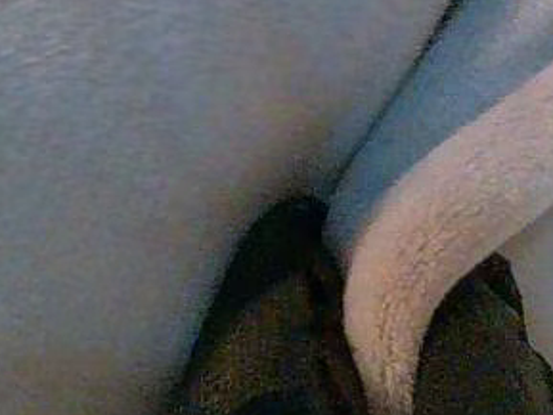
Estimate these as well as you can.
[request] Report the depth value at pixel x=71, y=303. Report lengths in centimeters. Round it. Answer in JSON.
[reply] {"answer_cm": 7}
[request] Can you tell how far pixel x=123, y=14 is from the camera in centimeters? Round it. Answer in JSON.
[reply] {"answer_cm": 6}
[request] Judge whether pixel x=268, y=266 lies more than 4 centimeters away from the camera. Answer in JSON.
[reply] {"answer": true}
